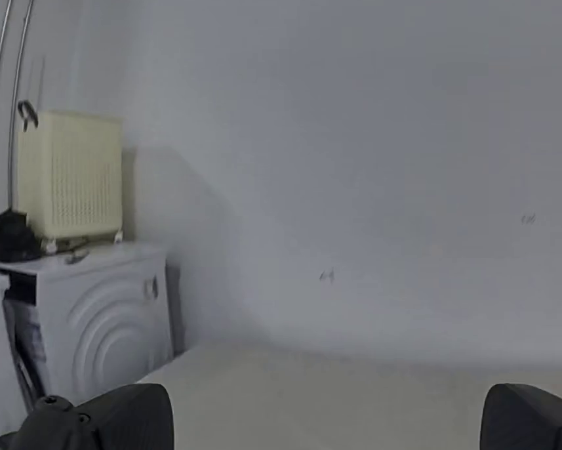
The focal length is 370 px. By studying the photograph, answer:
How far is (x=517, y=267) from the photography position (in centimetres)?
97.4

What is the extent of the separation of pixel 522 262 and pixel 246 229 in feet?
3.08

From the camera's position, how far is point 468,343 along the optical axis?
1046mm

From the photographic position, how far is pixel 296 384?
3.173ft

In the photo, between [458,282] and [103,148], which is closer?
[458,282]

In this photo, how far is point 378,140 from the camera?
44.61 inches

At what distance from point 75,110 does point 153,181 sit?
0.69 meters

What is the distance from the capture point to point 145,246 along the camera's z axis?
1.37m

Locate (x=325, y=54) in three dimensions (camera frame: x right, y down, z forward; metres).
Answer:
(0.143, -0.583, 1.181)

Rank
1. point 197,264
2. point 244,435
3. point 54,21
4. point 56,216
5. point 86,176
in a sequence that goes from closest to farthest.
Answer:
point 244,435 → point 56,216 → point 86,176 → point 197,264 → point 54,21

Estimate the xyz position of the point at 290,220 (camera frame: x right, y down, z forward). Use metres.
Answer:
(0.031, -0.015, 1.279)

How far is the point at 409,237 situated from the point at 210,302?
2.628 feet

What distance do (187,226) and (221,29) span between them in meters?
0.80

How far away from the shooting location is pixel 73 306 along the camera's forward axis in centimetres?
96.1

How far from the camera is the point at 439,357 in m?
1.08

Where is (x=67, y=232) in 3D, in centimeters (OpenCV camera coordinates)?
(-76.6, 3.0, 120.8)

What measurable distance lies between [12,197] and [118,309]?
3.159 ft

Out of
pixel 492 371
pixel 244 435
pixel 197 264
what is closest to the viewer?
pixel 244 435

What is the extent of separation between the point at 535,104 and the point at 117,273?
140.7cm

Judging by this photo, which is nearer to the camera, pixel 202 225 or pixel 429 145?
pixel 429 145

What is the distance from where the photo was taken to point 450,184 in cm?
104.9

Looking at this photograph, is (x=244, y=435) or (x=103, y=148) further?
(x=103, y=148)

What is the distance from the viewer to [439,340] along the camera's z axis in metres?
1.08
